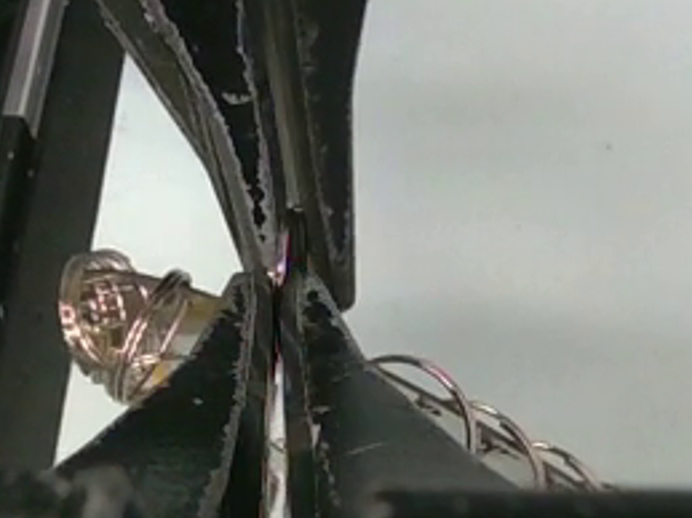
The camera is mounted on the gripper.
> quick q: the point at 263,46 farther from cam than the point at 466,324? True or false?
False.
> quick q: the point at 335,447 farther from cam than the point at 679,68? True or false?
False.
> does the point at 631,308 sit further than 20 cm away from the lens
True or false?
True.
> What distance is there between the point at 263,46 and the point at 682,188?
33.8 cm.
